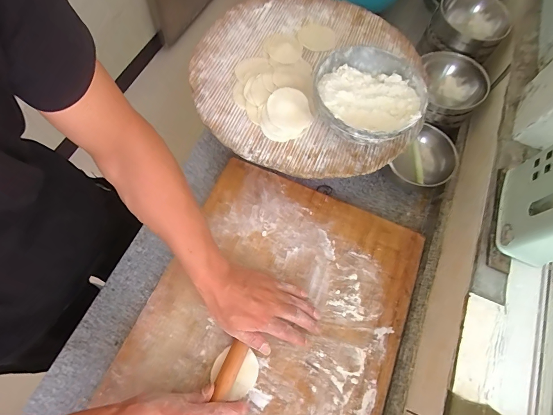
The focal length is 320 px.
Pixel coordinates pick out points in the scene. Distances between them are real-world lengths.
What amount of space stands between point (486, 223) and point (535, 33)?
0.43 metres

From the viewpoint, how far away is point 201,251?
440 mm

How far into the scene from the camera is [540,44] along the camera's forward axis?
23.13 inches

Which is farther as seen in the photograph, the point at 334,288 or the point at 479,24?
the point at 479,24

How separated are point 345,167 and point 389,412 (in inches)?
14.46

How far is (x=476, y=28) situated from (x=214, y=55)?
0.54m

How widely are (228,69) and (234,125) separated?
0.12 m

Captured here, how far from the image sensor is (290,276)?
537 mm

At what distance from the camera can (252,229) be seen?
562mm

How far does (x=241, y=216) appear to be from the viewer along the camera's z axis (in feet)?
1.87

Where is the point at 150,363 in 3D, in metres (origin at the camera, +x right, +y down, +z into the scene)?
(-0.187, 0.230, 0.472)

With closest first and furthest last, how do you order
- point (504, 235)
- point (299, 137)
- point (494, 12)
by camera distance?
point (504, 235) < point (299, 137) < point (494, 12)

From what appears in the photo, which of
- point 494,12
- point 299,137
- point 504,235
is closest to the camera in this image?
point 504,235

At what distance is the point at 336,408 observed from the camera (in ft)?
1.53

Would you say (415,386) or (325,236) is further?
(325,236)

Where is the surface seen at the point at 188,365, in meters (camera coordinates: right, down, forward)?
(-0.131, 0.235, 0.475)

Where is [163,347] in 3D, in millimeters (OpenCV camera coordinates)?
(-170, 212, 482)

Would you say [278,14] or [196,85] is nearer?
[196,85]

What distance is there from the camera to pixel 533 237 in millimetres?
386

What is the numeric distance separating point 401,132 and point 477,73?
0.989 feet

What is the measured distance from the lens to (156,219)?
40.6 centimetres

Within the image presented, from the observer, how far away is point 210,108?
0.54 metres

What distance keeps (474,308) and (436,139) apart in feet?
1.11
